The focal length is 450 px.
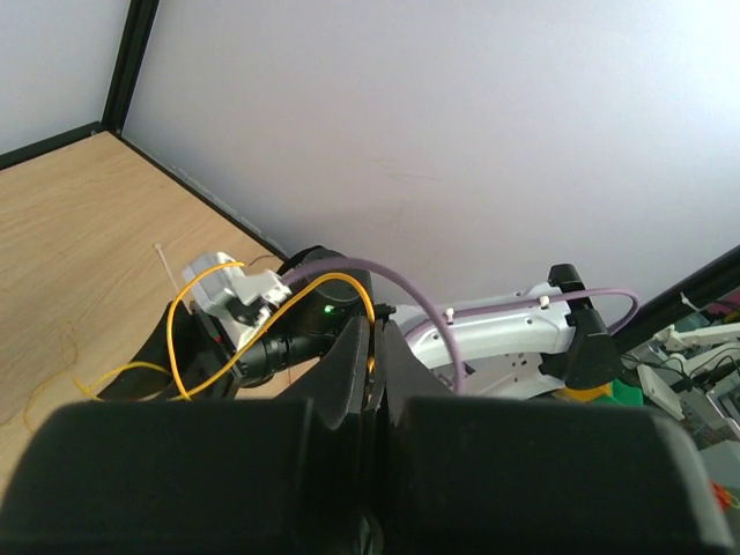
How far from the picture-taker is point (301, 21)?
2.324 feet

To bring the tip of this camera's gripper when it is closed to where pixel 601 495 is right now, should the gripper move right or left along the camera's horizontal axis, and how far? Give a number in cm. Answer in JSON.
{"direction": "right", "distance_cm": 2.2}

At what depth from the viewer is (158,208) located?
0.792 m

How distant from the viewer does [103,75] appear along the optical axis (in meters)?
0.800

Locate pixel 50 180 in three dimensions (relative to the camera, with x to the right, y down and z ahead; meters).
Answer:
(-0.503, -0.153, 0.702)

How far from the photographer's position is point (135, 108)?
882 millimetres

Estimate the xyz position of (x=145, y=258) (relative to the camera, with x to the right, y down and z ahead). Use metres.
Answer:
(-0.359, -0.032, 0.718)

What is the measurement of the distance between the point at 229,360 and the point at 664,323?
2.521 feet

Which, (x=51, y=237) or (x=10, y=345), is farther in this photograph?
(x=51, y=237)

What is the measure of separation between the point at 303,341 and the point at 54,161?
2.002 feet

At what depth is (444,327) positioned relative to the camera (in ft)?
1.408

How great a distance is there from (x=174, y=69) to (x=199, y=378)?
0.692 m

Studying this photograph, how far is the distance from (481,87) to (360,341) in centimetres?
67.2

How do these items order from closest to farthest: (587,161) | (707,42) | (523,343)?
(523,343) → (707,42) → (587,161)

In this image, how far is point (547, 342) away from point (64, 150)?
2.633ft

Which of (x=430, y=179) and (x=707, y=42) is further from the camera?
(x=430, y=179)

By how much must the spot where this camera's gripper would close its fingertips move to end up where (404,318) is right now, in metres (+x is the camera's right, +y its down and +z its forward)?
(0.040, 0.022, 0.304)

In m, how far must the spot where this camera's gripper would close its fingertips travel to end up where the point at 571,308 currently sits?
0.350

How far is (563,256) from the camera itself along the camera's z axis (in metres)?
0.799

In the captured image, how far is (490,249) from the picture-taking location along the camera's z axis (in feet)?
2.730

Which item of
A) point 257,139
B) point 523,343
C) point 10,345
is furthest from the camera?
point 257,139

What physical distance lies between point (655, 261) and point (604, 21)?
1.284 feet

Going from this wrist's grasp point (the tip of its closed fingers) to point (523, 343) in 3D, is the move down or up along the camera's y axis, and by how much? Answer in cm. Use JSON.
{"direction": "down", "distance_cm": 4.5}

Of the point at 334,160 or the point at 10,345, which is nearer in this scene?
the point at 10,345

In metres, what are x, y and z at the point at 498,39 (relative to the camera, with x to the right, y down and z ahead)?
(0.185, -0.344, 0.647)

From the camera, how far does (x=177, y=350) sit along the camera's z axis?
0.361 metres

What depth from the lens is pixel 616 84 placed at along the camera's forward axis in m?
0.636
